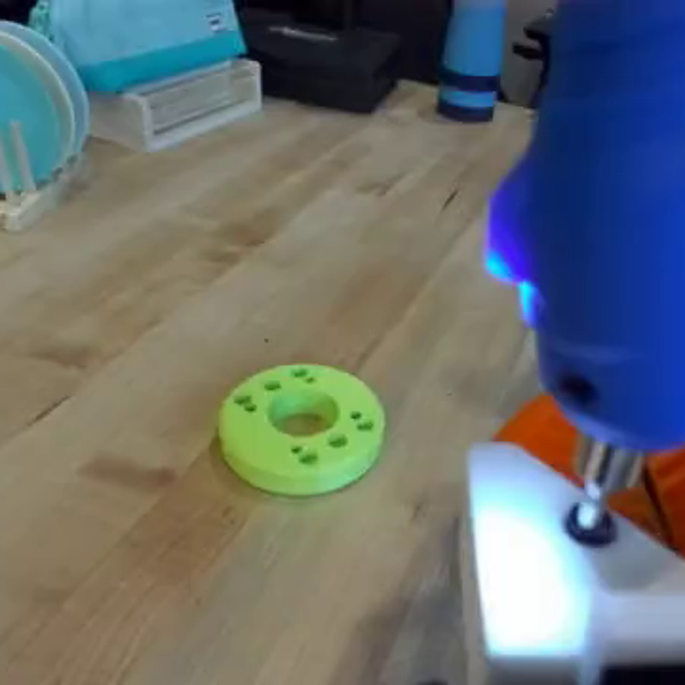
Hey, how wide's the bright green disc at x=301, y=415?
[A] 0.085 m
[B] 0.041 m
[A] 0.085 m
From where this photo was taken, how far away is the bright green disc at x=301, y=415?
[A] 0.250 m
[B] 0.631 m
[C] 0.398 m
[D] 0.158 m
[C] 0.398 m
